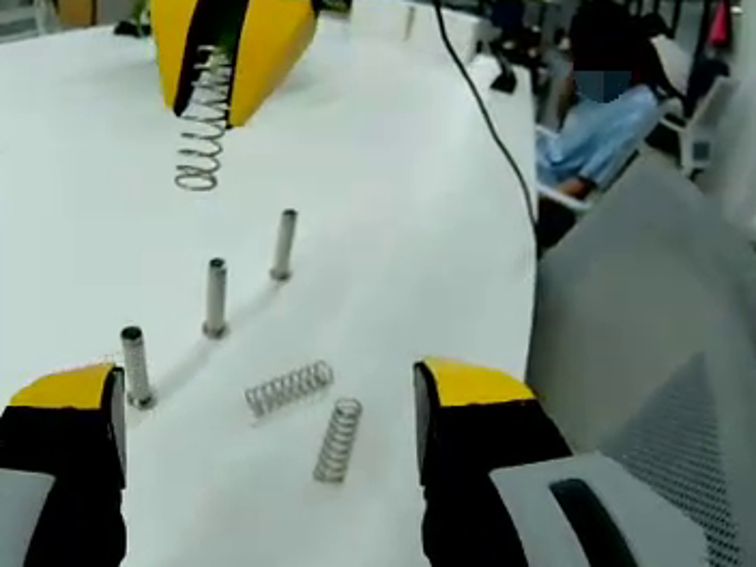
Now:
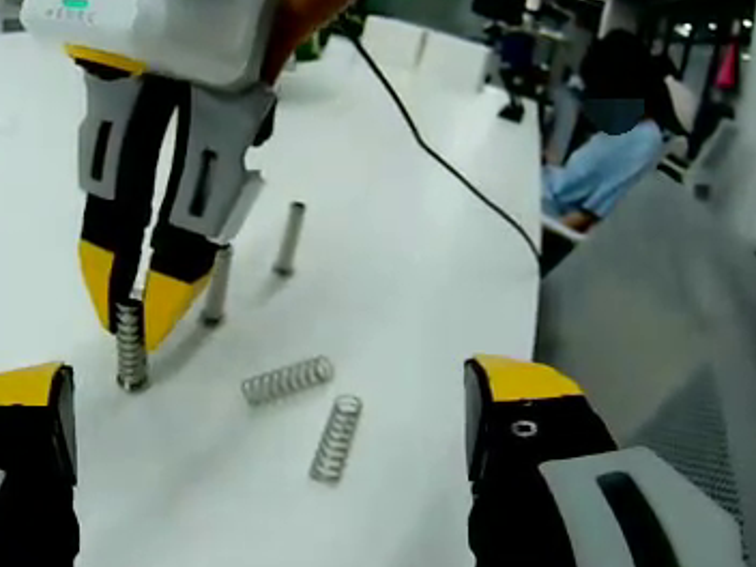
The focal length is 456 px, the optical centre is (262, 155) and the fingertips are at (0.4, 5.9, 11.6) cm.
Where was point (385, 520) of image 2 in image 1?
[387, 517]
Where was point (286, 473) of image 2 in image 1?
[290, 477]
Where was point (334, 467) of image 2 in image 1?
[337, 468]
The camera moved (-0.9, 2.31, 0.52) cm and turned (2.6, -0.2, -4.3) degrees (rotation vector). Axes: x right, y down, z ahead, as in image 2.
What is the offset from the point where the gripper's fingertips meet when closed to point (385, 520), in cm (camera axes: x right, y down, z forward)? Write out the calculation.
In image 1: (387, 517)
Lens distortion: too large to triangulate
Estimated depth: about 16.0 cm
Right of the camera: about 5.9 cm
Down from the camera: about 17.5 cm
Offset = (right, down, depth) - fingertips = (5.9, 17.5, 16.0) - (0.4, 5.9, 11.6) = (5.5, 11.6, 4.4) cm
If I closed now, would that point be between the fingertips? no
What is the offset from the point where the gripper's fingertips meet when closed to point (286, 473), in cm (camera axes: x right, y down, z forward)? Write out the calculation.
In image 1: (290, 477)
Lens distortion: too large to triangulate
Estimated depth: about 18.4 cm
Right of the camera: about 1.2 cm
Down from the camera: about 15.6 cm
Offset = (right, down, depth) - fingertips = (1.2, 15.6, 18.4) - (0.4, 5.9, 11.6) = (0.8, 9.7, 6.8) cm
If I closed now, would that point be between the fingertips? no
